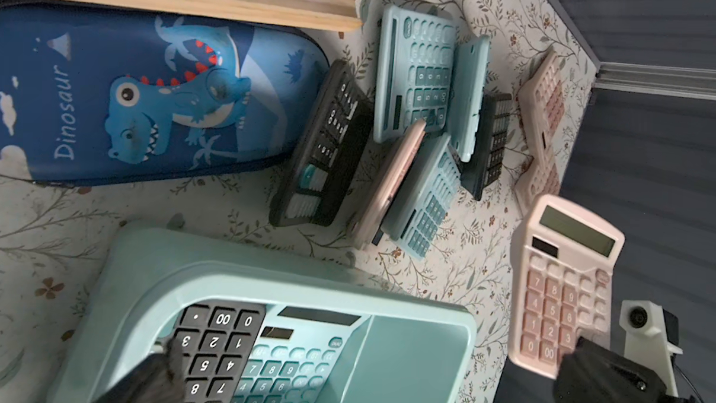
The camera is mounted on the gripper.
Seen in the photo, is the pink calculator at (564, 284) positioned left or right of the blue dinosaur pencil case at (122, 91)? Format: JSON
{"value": "right"}
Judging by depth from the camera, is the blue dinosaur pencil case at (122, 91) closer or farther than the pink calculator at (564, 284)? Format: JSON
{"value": "closer"}
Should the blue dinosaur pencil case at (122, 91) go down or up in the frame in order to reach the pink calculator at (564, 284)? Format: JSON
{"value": "down"}
